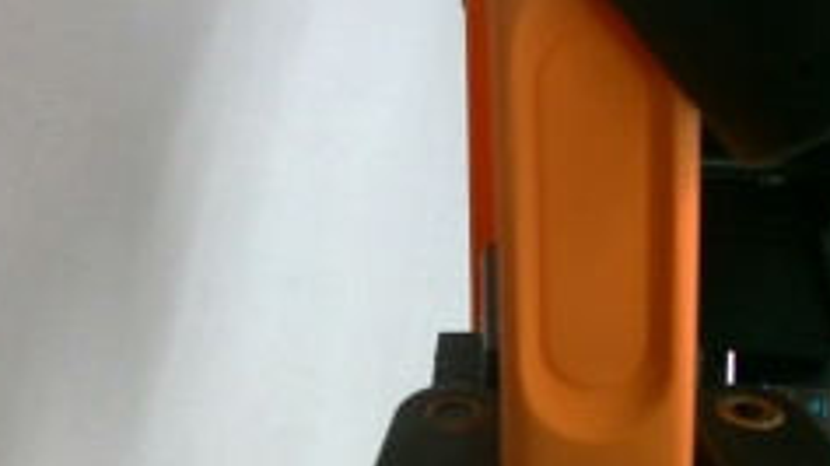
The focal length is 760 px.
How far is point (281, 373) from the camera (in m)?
0.230
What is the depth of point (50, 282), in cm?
14.4
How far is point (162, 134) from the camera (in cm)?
17.3
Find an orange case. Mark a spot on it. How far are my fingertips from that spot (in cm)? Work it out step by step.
Where the fingertips would meet: at (556, 292), depth: about 11.2 cm
Orange case: at (593, 117), depth: about 4.7 cm
Ahead = object depth - fingertip depth = 4.7 - 11.2 = -6.5 cm
Right of the fingertips: about -0.3 cm
Down from the fingertips: about -1.5 cm
Distance = sqrt(ahead^2 + right^2 + down^2) = sqrt((-6.5)^2 + (-0.3)^2 + (-1.5)^2) = 6.7 cm
